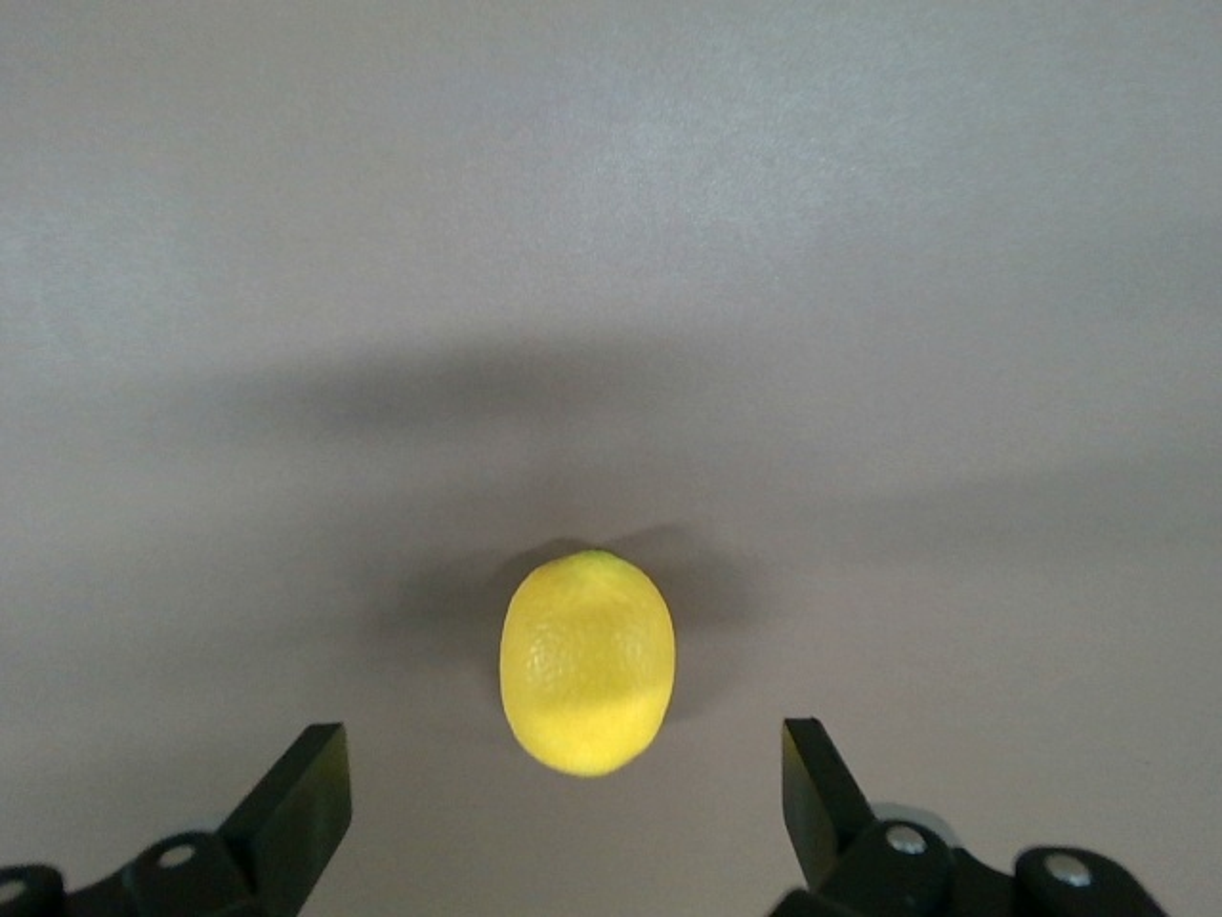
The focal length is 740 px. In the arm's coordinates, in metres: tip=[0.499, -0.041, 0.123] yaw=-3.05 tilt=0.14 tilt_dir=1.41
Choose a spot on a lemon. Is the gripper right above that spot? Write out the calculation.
Lemon: pixel (587, 639)
Spot straight below the gripper: (591, 563)
Gap right in the picture ≈ -0.001 m
Gap up in the picture ≈ -0.019 m
Picture right, in the arm's axes = (cos(yaw), sin(yaw)) = (cos(-3.05), sin(-3.05)) = (-0.996, -0.091)
Picture up, in the arm's axes = (-sin(yaw), cos(yaw)) = (0.091, -0.996)
Move = gap right * picture right + gap up * picture up = -0.001 * (-0.996, -0.091) + (-0.019) * (0.091, -0.996) = (-0.001, 0.019) m
Target = tip + move = (0.499, -0.041) + (-0.001, 0.019) = (0.498, -0.022) m
Length of the move = sqrt((-0.001)^2 + 0.019^2) = 0.019 m
Lined up (within 0.02 m)? 0.019 < 0.02, so yes
